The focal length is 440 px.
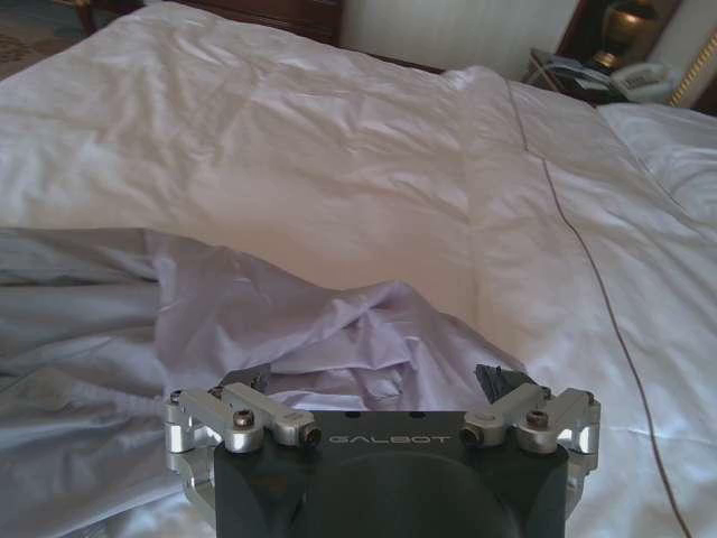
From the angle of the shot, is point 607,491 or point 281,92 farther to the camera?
point 281,92

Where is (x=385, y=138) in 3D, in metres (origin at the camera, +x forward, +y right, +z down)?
(1.084, 0.081, -0.331)

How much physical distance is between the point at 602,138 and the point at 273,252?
1.07m

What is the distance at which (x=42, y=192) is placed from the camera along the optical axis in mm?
700

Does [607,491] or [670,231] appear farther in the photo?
[670,231]

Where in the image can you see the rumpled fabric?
(202, 325)

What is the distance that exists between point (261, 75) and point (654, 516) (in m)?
1.26

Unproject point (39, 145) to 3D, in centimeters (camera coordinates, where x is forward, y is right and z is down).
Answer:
(77.4, -55.9, -22.7)

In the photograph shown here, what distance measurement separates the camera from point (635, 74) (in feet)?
6.01

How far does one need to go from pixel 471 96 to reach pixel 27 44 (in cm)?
270.4

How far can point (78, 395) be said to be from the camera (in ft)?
1.53

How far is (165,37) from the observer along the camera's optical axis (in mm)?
1297

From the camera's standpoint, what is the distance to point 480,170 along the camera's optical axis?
972 mm

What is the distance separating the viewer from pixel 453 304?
68.1 cm

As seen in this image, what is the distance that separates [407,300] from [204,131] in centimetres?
62.5

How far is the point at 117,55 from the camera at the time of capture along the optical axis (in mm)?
1147

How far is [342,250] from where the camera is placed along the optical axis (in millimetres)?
730

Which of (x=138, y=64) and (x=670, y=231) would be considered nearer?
(x=670, y=231)
